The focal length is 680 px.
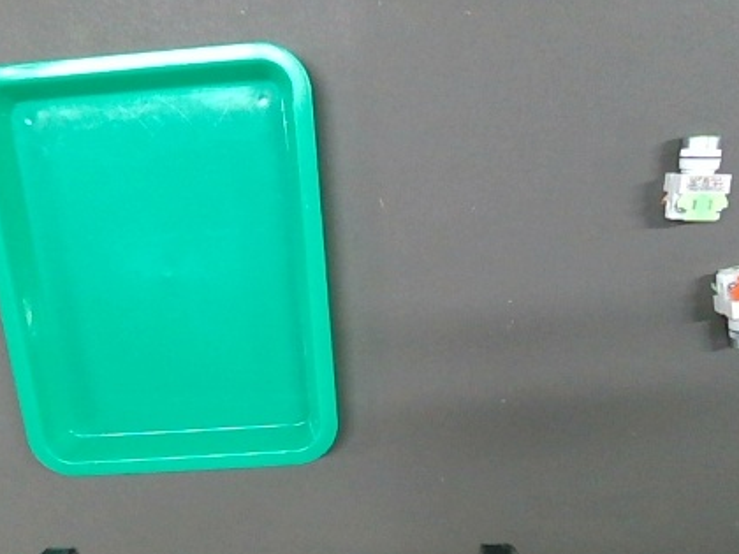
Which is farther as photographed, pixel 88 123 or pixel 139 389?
pixel 139 389

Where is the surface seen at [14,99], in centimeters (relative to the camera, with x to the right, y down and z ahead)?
(-27.7, -13.9, 52.6)

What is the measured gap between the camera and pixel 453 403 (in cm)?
58.6

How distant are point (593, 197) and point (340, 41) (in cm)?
23.1

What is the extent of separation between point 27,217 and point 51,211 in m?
0.022

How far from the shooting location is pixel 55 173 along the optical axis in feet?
1.772

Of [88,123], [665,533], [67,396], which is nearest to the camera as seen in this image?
[88,123]

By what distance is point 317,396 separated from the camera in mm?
549

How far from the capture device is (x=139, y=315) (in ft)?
1.847

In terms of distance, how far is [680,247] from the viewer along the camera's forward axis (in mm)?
565

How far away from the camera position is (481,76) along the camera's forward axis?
53.7cm

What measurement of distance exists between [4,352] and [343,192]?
32.5 centimetres

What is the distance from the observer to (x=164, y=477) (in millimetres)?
594

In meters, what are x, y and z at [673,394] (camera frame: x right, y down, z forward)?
(0.258, 0.101, 0.588)

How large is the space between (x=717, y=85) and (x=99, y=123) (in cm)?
47.5

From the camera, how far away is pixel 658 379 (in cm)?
58.5

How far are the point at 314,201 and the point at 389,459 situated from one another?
0.239 m

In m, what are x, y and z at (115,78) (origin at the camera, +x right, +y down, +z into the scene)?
(-0.193, -0.150, 0.518)

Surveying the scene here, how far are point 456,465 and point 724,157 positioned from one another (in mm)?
328

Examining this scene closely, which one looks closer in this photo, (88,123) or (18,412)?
(88,123)

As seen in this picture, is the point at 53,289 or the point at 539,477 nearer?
the point at 53,289

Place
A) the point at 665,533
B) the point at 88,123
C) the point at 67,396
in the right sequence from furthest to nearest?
the point at 665,533, the point at 67,396, the point at 88,123

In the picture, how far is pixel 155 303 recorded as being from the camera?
0.561 m
